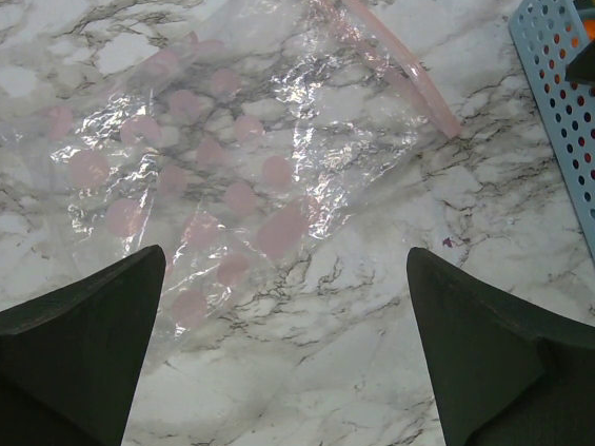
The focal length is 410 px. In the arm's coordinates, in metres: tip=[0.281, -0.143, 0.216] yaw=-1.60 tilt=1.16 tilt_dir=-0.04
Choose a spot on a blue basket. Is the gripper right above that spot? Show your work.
Blue basket: pixel (587, 131)
Spot straight below the gripper: (284, 296)
Offset right in the picture ≈ 0.246 m
Offset up in the picture ≈ 0.130 m
Picture right, in the arm's axes = (cos(yaw), sin(yaw)) = (cos(-1.60), sin(-1.60)) = (-0.029, -1.000)
Picture up, in the arm's axes = (-sin(yaw), cos(yaw)) = (1.000, -0.029)
Move = offset right × picture right + offset up × picture up = 0.246 × (-0.029, -1.000) + 0.130 × (1.000, -0.029) = (0.123, -0.250) m
Target = tip + move = (0.281, -0.143) + (0.123, -0.250) = (0.404, -0.393) m
Length of the move = √(0.123² + (-0.250)²) = 0.279 m
Lined up (within 0.02 m)? 0.279 ≥ 0.02, so no
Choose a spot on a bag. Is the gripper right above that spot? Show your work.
Bag: pixel (231, 151)
Spot straight below the gripper: (284, 296)
Offset right in the picture ≈ -0.050 m
Offset up in the picture ≈ 0.128 m
Picture right, in the arm's axes = (cos(yaw), sin(yaw)) = (cos(-1.60), sin(-1.60)) = (-0.029, -1.000)
Picture up, in the arm's axes = (-sin(yaw), cos(yaw)) = (1.000, -0.029)
Move = offset right × picture right + offset up × picture up = -0.050 × (-0.029, -1.000) + 0.128 × (1.000, -0.029) = (0.129, 0.046) m
Target = tip + move = (0.281, -0.143) + (0.129, 0.046) = (0.410, -0.097) m
Length of the move = √(0.129² + 0.046²) = 0.137 m
Lined up (within 0.02 m)? 0.137 ≥ 0.02, so no
